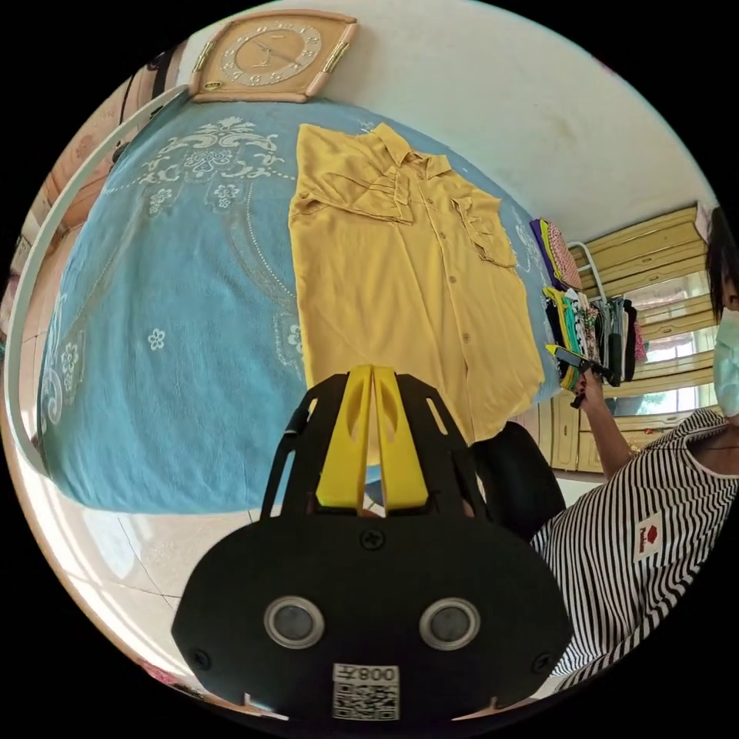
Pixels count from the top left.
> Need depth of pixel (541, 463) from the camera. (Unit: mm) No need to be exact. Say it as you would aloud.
Three hundred fifty-eight millimetres
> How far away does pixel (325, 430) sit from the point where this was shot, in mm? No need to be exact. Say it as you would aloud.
Eighty-three millimetres
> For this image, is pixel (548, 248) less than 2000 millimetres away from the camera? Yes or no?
Yes
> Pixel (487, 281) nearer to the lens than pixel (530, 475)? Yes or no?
No
